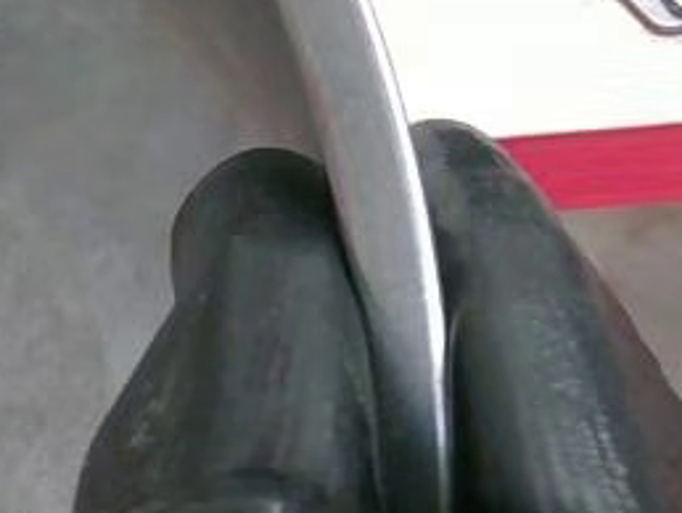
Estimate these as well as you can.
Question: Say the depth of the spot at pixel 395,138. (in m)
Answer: 0.071 m

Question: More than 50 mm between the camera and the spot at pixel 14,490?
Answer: Yes

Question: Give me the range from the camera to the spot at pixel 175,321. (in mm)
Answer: 69 mm

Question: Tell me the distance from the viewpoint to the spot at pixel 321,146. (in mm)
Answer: 74 mm

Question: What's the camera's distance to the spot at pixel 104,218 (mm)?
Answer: 126 mm

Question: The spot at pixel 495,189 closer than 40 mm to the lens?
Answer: No

